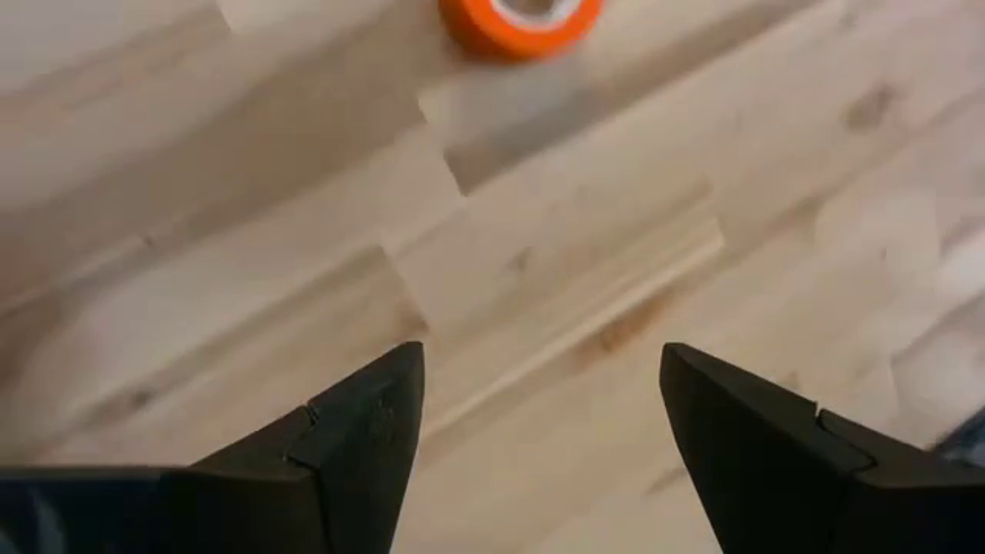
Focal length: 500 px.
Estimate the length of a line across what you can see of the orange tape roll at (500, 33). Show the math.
True size ≈ 5.4 cm
Edge pixels: (450, 30), (588, 30)
Size in the image = 588 - 450 = 138 px
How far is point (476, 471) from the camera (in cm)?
24.1
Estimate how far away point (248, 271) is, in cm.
18.9
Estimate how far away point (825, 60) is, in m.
0.25
